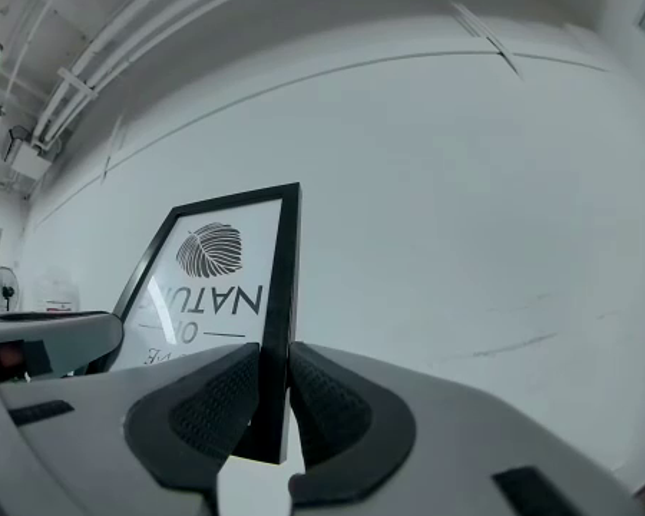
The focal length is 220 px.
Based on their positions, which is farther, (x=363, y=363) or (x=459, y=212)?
(x=459, y=212)

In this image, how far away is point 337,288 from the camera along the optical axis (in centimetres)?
62.8

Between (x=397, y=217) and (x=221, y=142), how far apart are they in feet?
2.615

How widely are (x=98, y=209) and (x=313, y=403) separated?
1.845 m

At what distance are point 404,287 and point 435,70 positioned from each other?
854mm

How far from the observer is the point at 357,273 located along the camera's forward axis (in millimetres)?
625

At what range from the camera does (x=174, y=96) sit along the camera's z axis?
102.6cm

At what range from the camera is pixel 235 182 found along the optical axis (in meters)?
0.759

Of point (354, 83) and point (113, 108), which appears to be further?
point (113, 108)

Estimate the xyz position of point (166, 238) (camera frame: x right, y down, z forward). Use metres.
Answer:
(-0.139, -0.015, 0.162)

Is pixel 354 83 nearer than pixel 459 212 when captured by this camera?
No

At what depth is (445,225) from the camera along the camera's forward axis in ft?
1.961

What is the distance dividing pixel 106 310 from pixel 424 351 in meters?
1.456

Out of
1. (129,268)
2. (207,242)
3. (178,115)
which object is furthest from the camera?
(178,115)

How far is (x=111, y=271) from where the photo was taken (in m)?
0.851

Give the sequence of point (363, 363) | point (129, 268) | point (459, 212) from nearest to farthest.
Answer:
1. point (363, 363)
2. point (459, 212)
3. point (129, 268)

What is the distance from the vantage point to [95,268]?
89.5 cm

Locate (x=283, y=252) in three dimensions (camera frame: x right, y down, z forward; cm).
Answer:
(-2.6, -0.3, 14.3)

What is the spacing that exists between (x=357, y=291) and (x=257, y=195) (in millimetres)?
488

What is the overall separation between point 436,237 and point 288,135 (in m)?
0.623

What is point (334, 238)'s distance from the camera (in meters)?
0.652

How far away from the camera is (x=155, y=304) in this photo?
5.04 inches

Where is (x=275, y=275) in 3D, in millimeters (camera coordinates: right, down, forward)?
(-29, 12, 136)
